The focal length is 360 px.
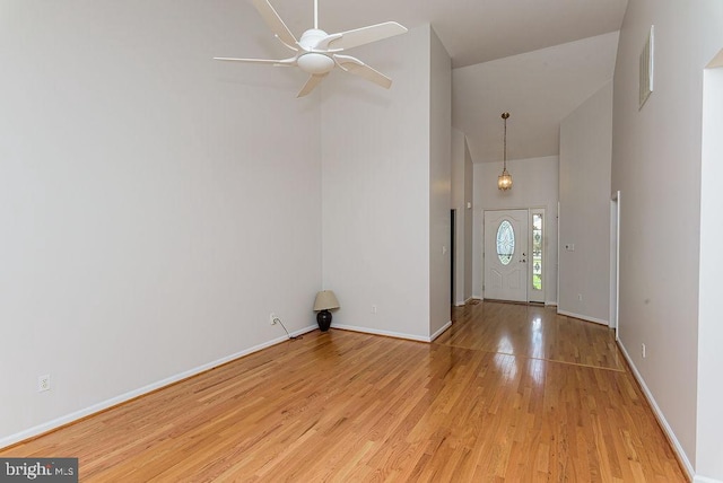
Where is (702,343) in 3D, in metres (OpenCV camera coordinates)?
(1.93, 0.58, 2.03)

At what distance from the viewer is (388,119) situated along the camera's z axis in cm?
497

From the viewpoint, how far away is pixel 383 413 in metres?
2.90

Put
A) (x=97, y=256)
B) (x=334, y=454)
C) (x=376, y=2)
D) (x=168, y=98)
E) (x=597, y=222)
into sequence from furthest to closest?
(x=597, y=222), (x=376, y=2), (x=168, y=98), (x=97, y=256), (x=334, y=454)

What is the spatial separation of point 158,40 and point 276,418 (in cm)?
353

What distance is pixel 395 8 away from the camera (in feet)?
14.2

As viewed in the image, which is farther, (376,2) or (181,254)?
(376,2)

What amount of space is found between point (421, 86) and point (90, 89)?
3.58 meters

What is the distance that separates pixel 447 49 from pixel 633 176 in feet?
10.0

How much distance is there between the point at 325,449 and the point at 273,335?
2.46 m

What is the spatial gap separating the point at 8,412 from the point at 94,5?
3.11m

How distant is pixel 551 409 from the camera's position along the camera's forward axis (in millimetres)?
2943

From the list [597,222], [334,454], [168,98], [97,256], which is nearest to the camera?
[334,454]

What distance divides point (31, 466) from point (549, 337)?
5486 mm

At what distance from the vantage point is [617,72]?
507cm

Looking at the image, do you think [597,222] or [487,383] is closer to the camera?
[487,383]

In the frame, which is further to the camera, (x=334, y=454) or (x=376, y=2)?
(x=376, y=2)

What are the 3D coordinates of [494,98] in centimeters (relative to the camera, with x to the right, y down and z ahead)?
(239, -258, 648)

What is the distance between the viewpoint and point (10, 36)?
8.02 ft

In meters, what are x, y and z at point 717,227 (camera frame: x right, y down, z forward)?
(1.97, -0.08, 1.98)

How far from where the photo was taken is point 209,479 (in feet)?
6.95

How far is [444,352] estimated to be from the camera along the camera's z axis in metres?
4.39

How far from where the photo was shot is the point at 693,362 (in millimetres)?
2111
